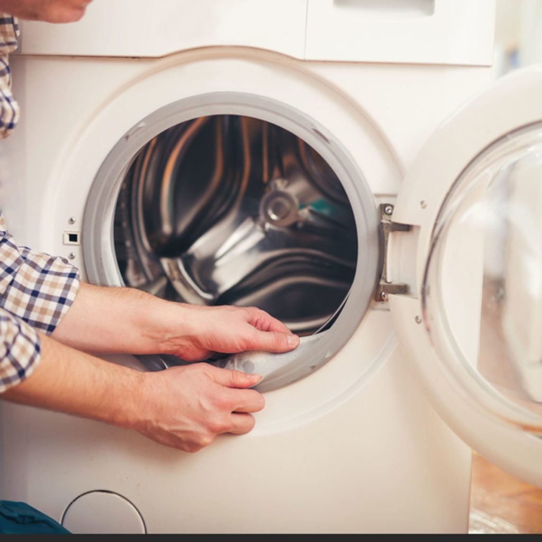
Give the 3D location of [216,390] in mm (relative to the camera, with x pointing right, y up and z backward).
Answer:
(-72, -158, -722)

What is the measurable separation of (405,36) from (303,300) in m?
0.50

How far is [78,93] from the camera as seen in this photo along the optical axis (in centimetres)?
76

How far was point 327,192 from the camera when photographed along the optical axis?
40.6 inches

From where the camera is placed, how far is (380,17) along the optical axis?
72cm

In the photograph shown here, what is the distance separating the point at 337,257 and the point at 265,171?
22 centimetres

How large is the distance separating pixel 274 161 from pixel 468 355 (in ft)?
1.79

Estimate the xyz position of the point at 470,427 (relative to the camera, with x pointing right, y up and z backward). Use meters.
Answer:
(0.23, -0.18, -0.64)

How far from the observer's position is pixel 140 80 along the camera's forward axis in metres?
0.77

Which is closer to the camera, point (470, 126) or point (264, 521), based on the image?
point (470, 126)

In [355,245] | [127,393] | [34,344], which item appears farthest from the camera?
[355,245]

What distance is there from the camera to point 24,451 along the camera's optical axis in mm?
800

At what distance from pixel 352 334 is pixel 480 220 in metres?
0.21

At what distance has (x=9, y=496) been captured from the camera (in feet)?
2.66

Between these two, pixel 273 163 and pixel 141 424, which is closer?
pixel 141 424

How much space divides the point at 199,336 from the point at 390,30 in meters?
0.48

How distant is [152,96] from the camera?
76 cm

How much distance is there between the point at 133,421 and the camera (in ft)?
2.29

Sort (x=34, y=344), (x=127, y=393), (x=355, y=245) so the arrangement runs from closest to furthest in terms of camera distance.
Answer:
(x=34, y=344) < (x=127, y=393) < (x=355, y=245)

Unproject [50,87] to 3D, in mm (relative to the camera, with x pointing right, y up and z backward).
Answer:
(-309, 257, -768)

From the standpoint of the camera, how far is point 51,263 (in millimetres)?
747

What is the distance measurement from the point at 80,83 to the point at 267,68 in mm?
260

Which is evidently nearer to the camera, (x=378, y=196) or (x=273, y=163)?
(x=378, y=196)
